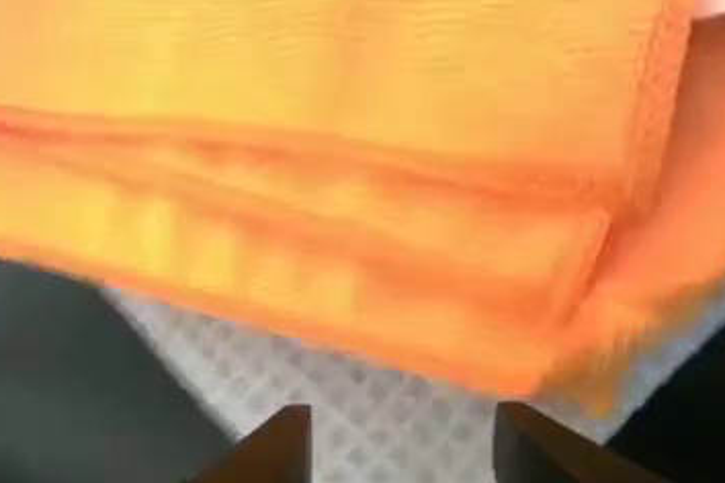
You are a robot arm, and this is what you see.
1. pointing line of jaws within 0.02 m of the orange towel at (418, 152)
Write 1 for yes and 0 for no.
0
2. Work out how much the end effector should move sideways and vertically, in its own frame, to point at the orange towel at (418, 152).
right 0.005 m and up 0.041 m
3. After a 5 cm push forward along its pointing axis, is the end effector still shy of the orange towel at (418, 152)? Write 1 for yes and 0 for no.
0
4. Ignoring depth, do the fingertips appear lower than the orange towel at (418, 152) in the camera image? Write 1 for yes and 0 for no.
1
